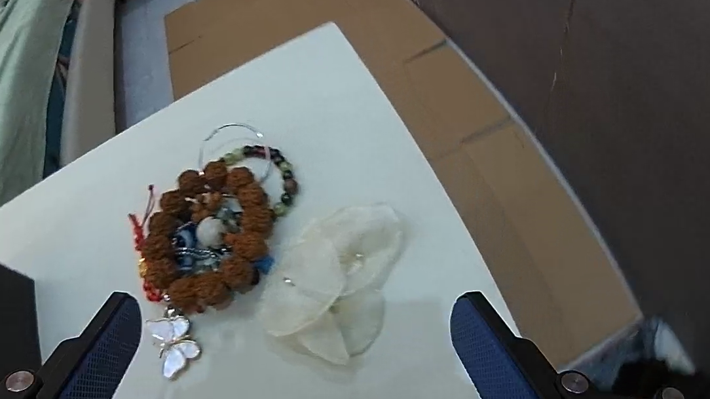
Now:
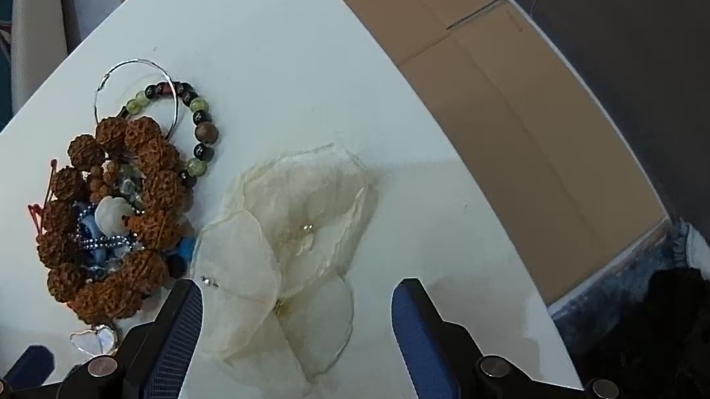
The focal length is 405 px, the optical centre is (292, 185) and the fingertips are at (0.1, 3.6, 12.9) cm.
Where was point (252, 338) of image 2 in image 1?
[317, 319]
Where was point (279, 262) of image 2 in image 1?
[343, 274]
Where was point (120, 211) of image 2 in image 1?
[219, 228]
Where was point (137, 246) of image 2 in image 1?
[233, 254]
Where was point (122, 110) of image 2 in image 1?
[220, 159]
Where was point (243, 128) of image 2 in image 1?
[317, 188]
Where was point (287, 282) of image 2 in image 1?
[341, 289]
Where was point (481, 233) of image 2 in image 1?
[482, 281]
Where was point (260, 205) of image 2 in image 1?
[330, 236]
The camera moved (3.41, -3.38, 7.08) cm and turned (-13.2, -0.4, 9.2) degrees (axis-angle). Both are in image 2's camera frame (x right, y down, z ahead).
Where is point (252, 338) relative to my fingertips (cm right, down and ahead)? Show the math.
Same point in image 1: (317, 319)
Lens distortion: small
Corrected for the turn = (317, 319) rotated by (13.2, 0.4, -9.2) degrees = (332, 216)
Shift in y = 216 - 338 = -122 px
Pixels from centre = 216 - 185 = 31 px
Depth = (focal length · move down - pixels from centre · move ahead) / shift = (405 · (-3.38) - 31 · 7.08) / (-122) = (-1368.9 - 219.48) / (-122) = -1588.38 / (-122) = 13.0 cm
Right of the camera ≈ -1.3 cm
Down from the camera ≈ 5.2 cm
From the fingertips = (right, down, depth) - fingertips = (-1.3, 5.2, 13.0) - (0.1, 3.6, 12.9) = (-1.4, 1.6, 0.1) cm
Would closing now pinch that exact spot? maybe
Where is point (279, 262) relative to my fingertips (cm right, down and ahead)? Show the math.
Same point in image 1: (343, 274)
Lens distortion: small
Corrected for the turn = (343, 274) rotated by (13.2, 0.4, -9.2) degrees = (351, 170)
Shift in y = 170 - 262 = -92 px
Pixels from centre = 170 - 185 = -15 px
Depth = (focal length · move down - pixels from centre · move ahead) / shift = (405 · (-3.38) - (-15) · 7.08) / (-92) = (-1368.9 - (-106.2)) / (-92) = -1262.7 / (-92) = 13.7 cm
Right of the camera = (x - centre x) · depth / focal length = (279 - 292) · 13.7 / 405 = -0.4 cm
Down from the camera = (y - centre y) · depth / focal length = (262 - 185) · 13.7 / 405 = 2.6 cm
From the fingertips = (right, down, depth) - fingertips = (-0.4, 2.6, 13.7) - (0.1, 3.6, 12.9) = (-0.5, -1.0, 0.8) cm
Would closing now pinch that exact spot? maybe
